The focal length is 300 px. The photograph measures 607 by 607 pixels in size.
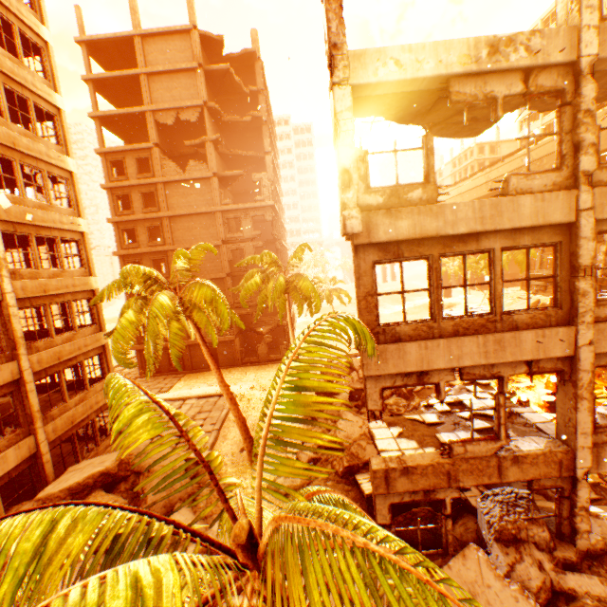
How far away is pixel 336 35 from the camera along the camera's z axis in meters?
6.05

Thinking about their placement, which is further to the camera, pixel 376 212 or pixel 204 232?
pixel 204 232

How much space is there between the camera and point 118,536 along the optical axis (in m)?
2.88

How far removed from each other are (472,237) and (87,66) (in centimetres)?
3650

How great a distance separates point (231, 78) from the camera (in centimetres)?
2828

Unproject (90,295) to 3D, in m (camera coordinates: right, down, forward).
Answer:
(-11.20, -0.42, 15.96)

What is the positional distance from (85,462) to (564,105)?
18.9 m

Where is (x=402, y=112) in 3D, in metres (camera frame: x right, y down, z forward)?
(2.54, -4.90, 7.78)

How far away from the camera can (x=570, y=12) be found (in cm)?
620

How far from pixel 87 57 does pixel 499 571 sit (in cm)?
4170

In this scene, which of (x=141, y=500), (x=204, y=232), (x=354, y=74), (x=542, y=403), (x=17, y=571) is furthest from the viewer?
(x=204, y=232)

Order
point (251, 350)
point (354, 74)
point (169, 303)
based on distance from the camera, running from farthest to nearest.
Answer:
point (251, 350)
point (169, 303)
point (354, 74)

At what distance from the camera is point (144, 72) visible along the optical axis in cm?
2691

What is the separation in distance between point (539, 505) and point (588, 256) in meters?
7.45

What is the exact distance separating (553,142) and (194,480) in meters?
39.4

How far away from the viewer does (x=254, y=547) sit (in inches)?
108

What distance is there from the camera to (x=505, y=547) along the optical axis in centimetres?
755

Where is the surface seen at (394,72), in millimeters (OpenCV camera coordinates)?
(1850, -4717, 6199)

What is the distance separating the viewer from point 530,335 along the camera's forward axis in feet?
22.6

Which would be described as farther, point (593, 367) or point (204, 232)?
point (204, 232)

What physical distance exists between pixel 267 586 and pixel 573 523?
30.4 feet

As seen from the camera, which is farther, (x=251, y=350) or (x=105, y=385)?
(x=251, y=350)

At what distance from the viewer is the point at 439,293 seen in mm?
6898
